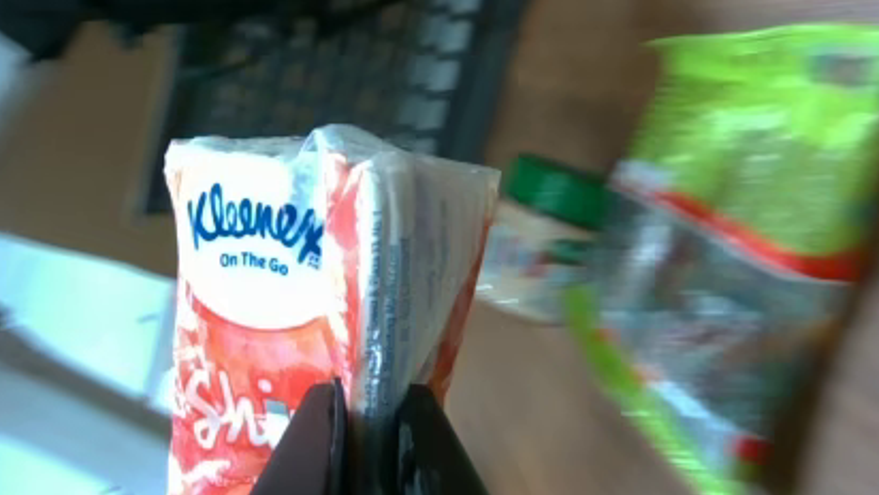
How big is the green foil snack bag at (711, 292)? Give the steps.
True size ≈ 17.7 cm
Edges: (658, 446), (803, 26)
Size in pixels = √((803 - 658)² + (446 - 26)²) = 444 px
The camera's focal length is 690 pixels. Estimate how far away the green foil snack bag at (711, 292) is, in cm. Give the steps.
Distance from the camera = focal length × true size / size in pixels = 690 × 17.7 / 444 = 27.5 cm
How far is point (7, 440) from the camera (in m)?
0.450
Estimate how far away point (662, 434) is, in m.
0.283
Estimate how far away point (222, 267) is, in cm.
11.8
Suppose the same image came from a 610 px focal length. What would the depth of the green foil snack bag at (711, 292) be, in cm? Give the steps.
Distance from the camera = focal length × true size / size in pixels = 610 × 17.7 / 444 = 24.3 cm
